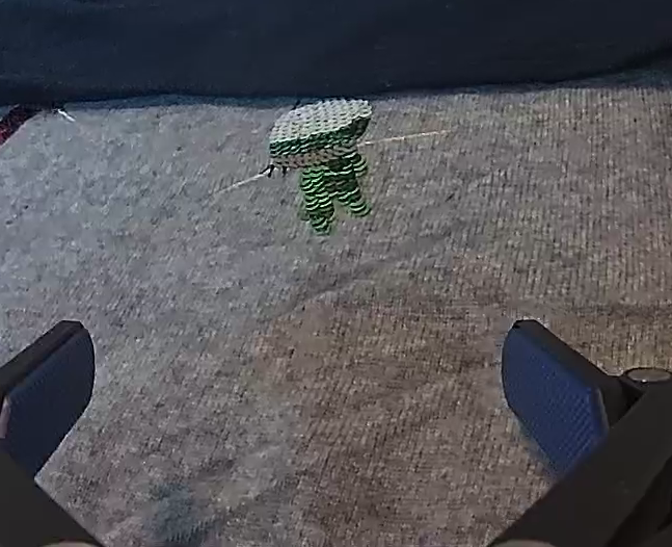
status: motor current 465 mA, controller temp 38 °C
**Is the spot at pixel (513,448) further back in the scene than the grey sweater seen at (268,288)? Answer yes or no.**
no

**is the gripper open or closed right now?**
the gripper is open.

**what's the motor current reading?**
the motor current is 465 mA.

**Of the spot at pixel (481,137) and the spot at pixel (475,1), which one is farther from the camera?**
the spot at pixel (475,1)

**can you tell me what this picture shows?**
a gripper's two blue-padded fingers over a grey knit fabric with a green and white sequined design on it, and a dark cloth along the top.

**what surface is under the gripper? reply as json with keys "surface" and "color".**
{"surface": "knit fabric", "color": "grey"}

